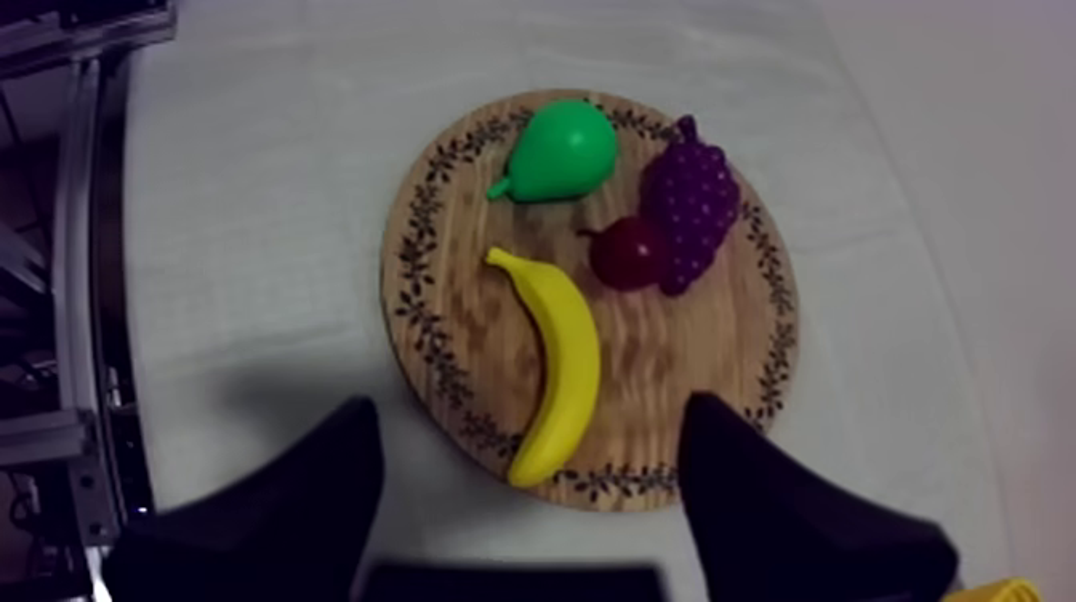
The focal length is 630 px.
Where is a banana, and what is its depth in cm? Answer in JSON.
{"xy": [561, 361], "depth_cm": 35.6}
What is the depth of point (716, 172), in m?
0.416
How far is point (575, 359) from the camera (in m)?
0.356
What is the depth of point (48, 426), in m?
0.264
